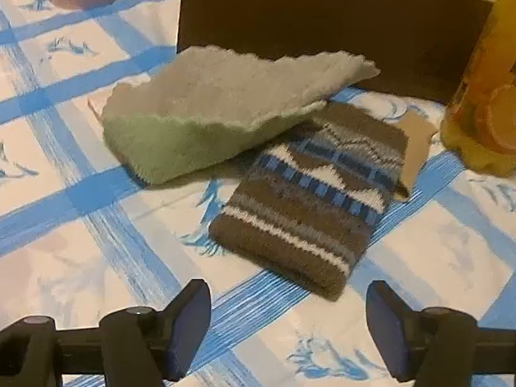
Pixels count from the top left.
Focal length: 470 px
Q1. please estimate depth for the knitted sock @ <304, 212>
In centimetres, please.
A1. 29.5 cm

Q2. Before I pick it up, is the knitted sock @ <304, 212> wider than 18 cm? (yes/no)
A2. No

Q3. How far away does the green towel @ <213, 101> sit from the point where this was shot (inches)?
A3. 12.4 in

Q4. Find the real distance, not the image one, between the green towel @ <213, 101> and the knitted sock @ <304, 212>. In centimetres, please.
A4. 9.7 cm

